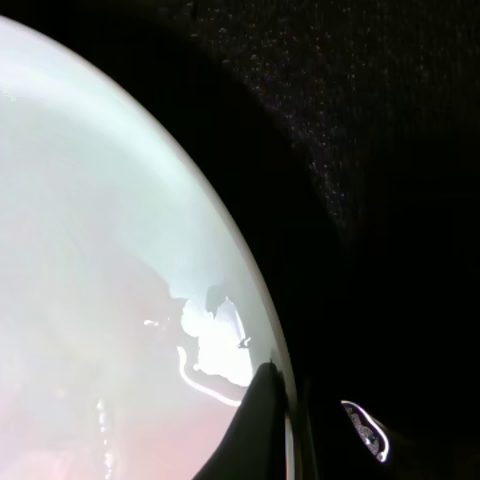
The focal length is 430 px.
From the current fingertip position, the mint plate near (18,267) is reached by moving 2.9 inches left, 0.5 inches up and 1.4 inches forward.
